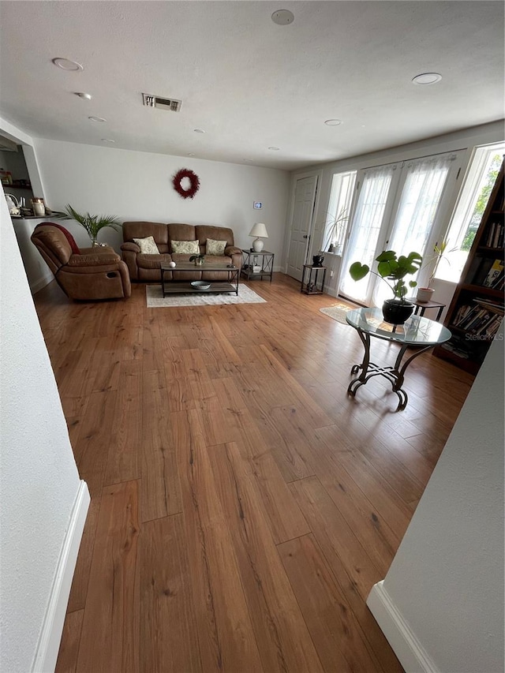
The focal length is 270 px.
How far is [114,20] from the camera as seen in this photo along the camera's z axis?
1.54 metres

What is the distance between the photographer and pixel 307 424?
177 cm

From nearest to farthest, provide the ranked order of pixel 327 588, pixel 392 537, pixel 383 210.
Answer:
pixel 327 588
pixel 392 537
pixel 383 210

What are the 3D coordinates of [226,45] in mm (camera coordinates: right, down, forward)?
(-166, -1823, 1694)

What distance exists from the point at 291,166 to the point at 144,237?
3297 millimetres

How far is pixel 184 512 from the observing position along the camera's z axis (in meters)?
1.20

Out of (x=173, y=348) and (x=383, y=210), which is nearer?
(x=173, y=348)

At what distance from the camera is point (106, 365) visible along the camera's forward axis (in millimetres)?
2270

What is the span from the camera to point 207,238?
220 inches

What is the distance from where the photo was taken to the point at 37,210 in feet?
13.5

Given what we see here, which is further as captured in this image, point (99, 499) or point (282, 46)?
point (282, 46)

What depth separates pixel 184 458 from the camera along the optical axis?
1462mm

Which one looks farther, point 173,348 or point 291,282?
point 291,282

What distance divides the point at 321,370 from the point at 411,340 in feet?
2.79

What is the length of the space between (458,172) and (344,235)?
1913 millimetres

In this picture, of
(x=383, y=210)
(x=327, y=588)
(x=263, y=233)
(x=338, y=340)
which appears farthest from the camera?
(x=263, y=233)

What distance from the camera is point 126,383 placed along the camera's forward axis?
205cm

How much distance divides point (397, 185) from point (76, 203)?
5.48 meters

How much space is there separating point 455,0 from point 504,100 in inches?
54.2

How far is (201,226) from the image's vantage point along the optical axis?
562 cm

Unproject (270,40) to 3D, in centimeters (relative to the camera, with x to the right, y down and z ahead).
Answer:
(11, -177, 162)

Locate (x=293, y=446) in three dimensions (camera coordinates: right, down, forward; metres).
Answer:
(0.24, 0.65, 1.59)

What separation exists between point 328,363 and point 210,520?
177 centimetres
